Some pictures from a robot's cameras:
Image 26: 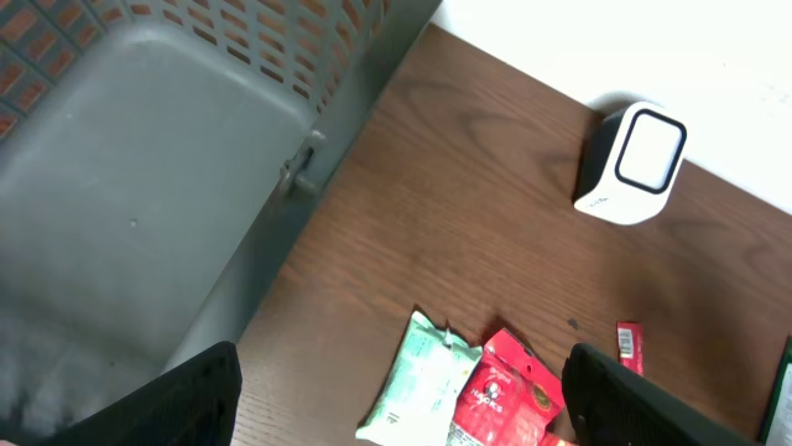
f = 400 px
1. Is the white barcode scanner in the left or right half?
Right
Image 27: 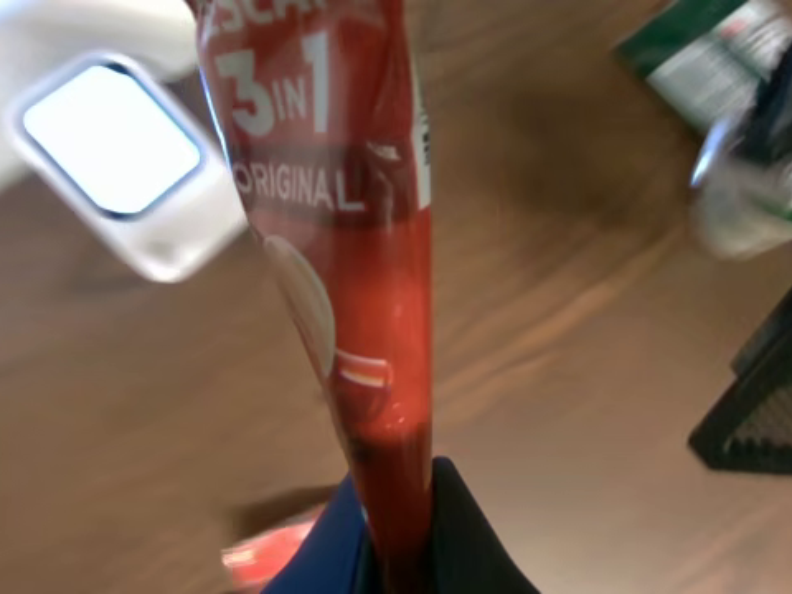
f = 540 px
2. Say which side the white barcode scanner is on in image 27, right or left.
Left
